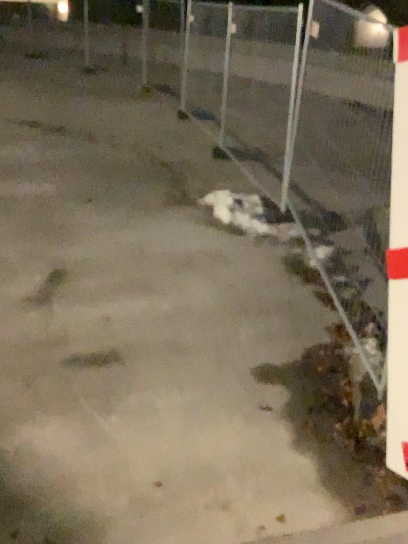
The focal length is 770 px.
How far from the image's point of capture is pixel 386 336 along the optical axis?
383 centimetres

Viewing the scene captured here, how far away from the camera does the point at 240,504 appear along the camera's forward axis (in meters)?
3.47

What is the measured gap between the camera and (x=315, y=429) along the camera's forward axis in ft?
13.5

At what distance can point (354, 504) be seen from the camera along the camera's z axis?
3.51 m

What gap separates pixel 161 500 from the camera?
3482 millimetres

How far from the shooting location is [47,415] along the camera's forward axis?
408 cm

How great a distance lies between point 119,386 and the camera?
173 inches

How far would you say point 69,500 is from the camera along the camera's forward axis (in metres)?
3.45

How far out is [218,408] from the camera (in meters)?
4.28
